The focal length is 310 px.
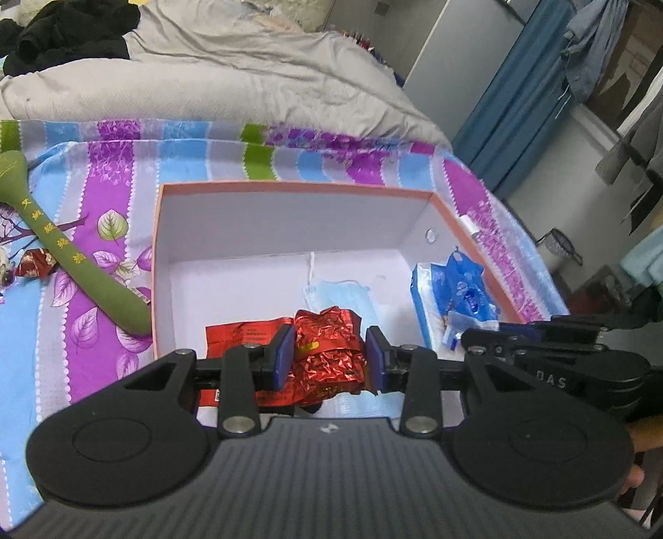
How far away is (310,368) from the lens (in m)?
0.134

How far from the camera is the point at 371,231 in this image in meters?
0.431

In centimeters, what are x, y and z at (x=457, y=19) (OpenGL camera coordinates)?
(74.2, 141.0, -129.1)

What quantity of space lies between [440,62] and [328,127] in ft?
4.959

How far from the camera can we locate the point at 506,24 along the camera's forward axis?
1.357 metres

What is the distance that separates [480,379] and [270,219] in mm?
309

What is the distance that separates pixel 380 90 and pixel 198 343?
845 mm

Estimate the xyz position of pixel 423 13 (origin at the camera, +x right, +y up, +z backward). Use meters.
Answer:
(0.554, 1.469, -1.355)

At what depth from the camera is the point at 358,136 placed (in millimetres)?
629

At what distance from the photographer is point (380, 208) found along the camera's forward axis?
40.1cm

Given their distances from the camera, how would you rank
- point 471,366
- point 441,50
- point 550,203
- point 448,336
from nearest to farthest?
point 471,366, point 448,336, point 441,50, point 550,203

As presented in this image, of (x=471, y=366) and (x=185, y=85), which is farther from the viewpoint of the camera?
(x=185, y=85)

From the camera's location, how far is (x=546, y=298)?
0.491 m

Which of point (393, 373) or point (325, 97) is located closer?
point (393, 373)

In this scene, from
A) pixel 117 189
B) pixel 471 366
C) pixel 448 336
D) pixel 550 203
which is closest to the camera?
pixel 471 366

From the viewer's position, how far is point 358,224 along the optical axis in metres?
0.410

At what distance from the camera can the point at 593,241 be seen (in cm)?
152.8

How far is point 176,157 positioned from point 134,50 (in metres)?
0.509

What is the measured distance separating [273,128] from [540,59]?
85.77 inches

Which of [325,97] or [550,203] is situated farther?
[550,203]

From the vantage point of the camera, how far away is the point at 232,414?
0.061 metres

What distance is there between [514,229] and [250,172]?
1.753 feet

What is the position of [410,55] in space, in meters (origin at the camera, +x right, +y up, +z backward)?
(0.484, 1.239, -1.539)
